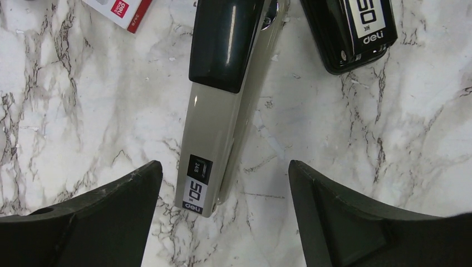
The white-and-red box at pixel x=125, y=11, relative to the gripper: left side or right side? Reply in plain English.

Relative to my fingers, the white-and-red box is on my left.

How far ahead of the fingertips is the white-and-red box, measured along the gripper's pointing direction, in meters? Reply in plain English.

The fingertips would draw even with the white-and-red box after a forward move of 0.085 m.

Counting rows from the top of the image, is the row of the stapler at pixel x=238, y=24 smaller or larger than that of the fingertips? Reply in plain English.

The row number is smaller for the stapler at pixel x=238, y=24.

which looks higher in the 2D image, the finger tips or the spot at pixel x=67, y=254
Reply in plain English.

In the 2D image, the finger tips appear higher than the spot at pixel x=67, y=254.

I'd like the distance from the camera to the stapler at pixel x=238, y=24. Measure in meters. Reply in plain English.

Measured from the camera, the stapler at pixel x=238, y=24 is 0.103 m away.

